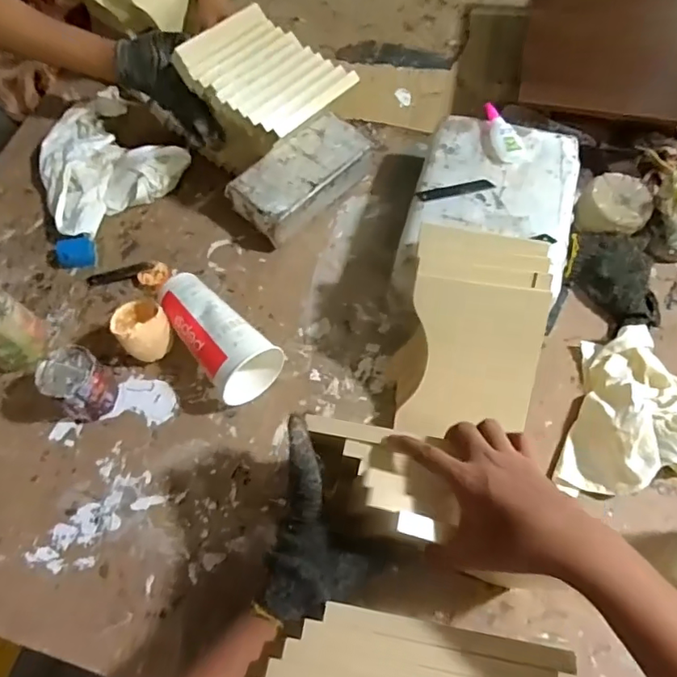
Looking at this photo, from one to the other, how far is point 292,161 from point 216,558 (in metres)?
0.518

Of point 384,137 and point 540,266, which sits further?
point 384,137

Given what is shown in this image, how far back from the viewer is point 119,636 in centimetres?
53.6

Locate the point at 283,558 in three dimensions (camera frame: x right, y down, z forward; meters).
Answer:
(-0.045, 0.183, 0.445)

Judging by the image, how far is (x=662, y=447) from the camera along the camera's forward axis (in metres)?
0.567

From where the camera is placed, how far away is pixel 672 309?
0.718 metres

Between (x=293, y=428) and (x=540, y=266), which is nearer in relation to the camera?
(x=293, y=428)

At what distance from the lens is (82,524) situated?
587 mm

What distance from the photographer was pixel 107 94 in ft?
2.834

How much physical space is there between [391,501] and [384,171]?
56.3 centimetres

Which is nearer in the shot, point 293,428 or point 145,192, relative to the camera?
point 293,428

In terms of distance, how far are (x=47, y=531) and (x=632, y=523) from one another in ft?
2.088

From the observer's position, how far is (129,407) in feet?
2.121

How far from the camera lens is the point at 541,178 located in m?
0.694

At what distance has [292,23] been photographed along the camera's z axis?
966mm

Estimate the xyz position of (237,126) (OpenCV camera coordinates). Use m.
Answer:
(-0.131, -0.274, 0.695)

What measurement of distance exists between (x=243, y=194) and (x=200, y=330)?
214 mm

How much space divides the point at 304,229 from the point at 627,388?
0.459 metres

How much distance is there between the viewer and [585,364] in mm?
663

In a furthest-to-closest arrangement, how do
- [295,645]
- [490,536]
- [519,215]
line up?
[519,215], [295,645], [490,536]

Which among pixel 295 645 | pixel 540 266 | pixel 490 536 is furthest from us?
pixel 540 266

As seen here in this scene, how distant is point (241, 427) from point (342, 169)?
37.9cm

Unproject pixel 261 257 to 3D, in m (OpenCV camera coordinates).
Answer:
(-0.108, -0.114, 0.753)
